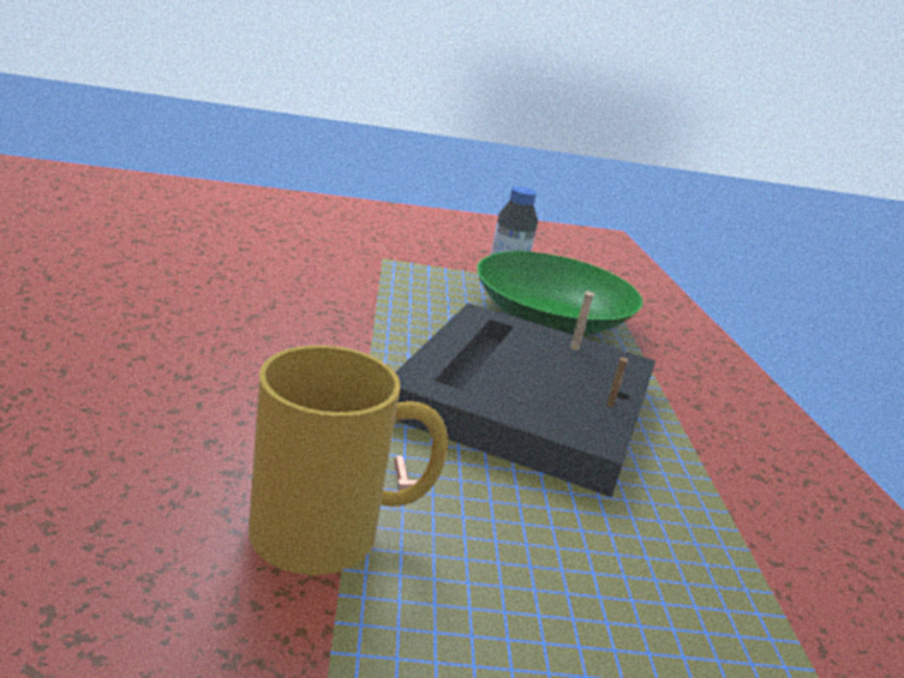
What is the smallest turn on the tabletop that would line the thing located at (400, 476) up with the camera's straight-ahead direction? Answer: 15 deg
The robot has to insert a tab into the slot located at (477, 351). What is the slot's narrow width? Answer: 1 inch
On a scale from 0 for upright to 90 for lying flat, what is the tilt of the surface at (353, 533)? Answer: 0 deg
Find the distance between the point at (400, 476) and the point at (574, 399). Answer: 7 inches
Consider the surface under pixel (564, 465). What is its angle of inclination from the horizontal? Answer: 90 deg
